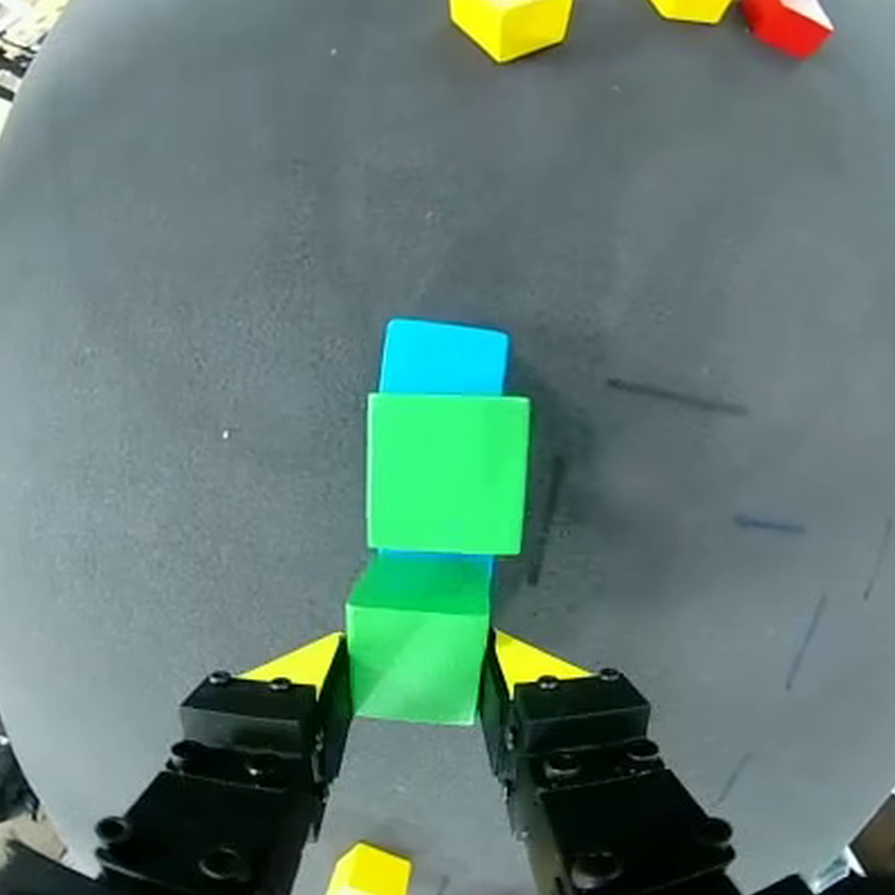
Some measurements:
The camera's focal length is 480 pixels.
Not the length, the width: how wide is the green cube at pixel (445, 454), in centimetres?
2.8 centimetres.
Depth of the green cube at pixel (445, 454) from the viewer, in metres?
0.084 metres.
